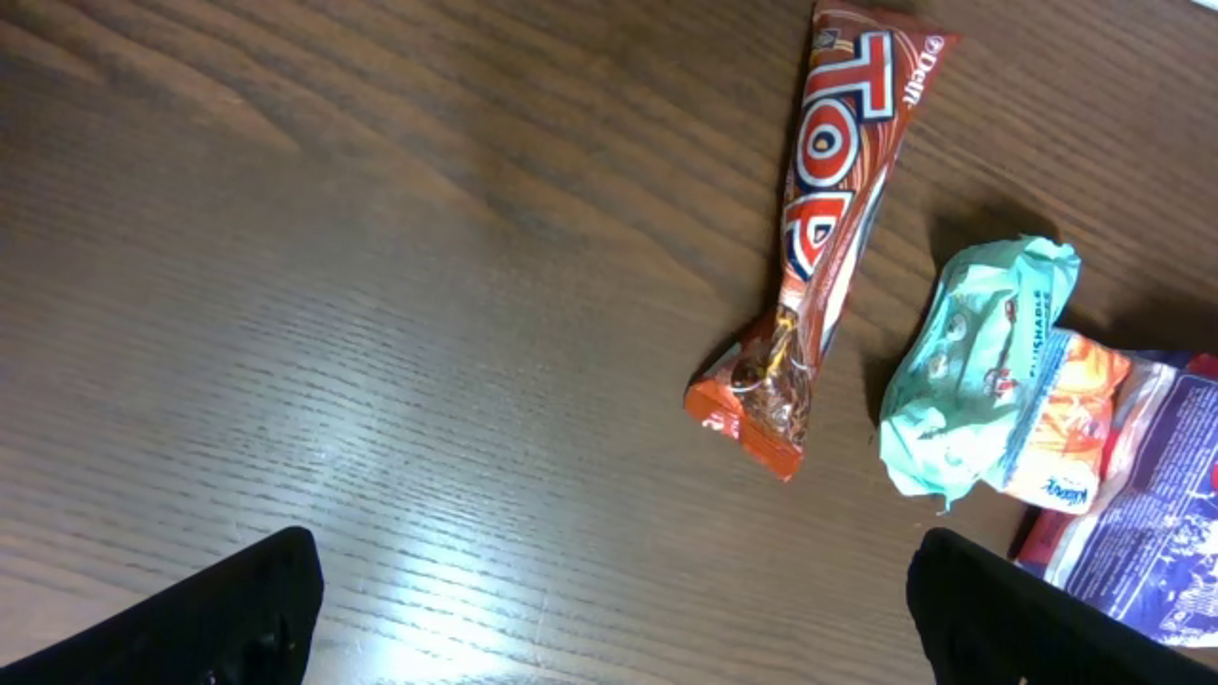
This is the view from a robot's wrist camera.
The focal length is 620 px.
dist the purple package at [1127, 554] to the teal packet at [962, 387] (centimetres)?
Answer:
12.0 centimetres
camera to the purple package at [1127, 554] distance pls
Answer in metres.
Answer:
0.269 metres
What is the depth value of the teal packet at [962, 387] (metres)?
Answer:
0.242 metres
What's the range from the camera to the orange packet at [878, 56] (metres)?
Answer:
0.215 metres
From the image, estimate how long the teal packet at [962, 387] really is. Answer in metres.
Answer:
0.113 metres
